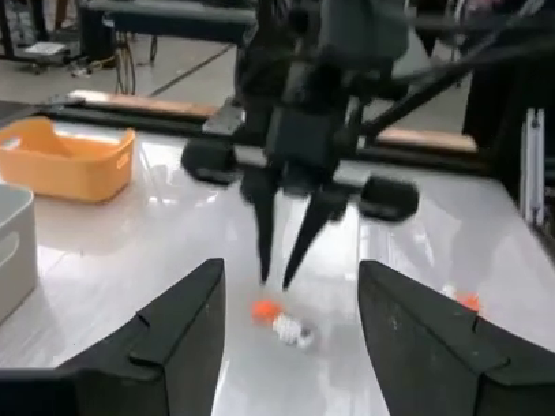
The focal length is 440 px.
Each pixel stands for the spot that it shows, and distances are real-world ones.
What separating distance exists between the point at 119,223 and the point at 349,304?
0.252 metres

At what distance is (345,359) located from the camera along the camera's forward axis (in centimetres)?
33.4

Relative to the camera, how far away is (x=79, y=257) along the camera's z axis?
0.408 metres

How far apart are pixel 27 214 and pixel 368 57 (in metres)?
0.274

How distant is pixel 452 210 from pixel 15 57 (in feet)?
14.475

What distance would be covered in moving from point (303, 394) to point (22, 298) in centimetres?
23.5

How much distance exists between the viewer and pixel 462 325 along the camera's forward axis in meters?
0.073

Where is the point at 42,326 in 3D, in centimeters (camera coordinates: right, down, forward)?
(-18.1, 9.1, 33.0)

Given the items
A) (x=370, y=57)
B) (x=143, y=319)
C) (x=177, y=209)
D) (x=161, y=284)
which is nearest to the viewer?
(x=143, y=319)

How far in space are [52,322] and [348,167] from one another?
43.1 centimetres

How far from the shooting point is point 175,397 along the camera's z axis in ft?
0.200

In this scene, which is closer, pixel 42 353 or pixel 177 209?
pixel 42 353

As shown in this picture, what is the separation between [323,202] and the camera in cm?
33.5

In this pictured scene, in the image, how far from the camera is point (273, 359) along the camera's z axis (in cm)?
32.7

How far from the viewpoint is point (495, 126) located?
656 mm

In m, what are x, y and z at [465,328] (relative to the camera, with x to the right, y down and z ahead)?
(0.030, 0.019, 0.072)

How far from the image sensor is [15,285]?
1.099ft

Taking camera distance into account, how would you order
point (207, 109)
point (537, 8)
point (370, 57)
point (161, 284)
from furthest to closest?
point (207, 109)
point (537, 8)
point (161, 284)
point (370, 57)

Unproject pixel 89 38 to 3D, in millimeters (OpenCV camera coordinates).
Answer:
(-1768, -1587, 4011)

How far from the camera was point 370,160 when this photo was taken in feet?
2.135

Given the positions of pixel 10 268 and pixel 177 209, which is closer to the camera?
pixel 10 268

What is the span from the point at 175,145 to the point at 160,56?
403.1 cm

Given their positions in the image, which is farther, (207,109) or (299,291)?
(207,109)
